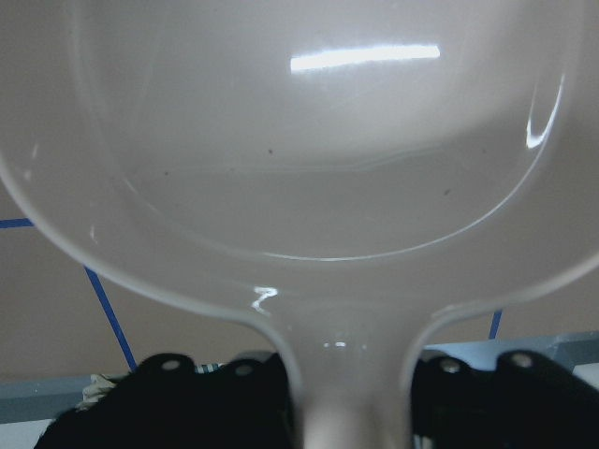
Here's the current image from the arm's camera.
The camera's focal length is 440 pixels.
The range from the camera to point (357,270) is 16.4 cm.
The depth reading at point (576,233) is 15.0 cm.
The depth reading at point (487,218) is 18.3 cm.
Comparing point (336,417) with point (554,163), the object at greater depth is point (554,163).
